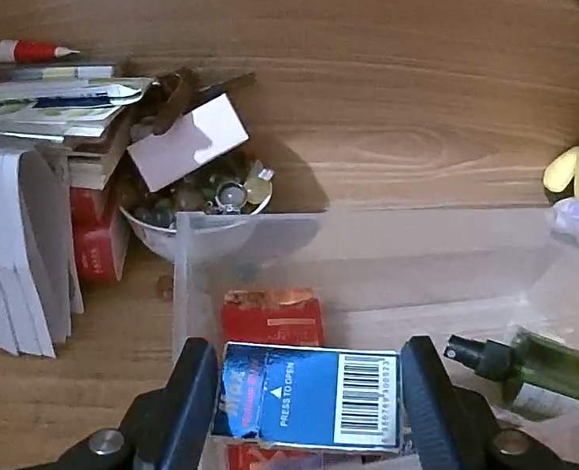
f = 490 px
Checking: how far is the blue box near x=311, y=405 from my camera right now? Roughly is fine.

0.12 metres.

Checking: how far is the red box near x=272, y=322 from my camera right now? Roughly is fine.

0.26 metres.

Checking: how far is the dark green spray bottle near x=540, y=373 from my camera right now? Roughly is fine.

0.23 metres.

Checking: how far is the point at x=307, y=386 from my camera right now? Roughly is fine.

0.12 metres.

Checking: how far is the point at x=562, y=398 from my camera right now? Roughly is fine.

0.22 metres.

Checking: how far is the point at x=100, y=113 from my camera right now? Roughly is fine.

0.23 metres.

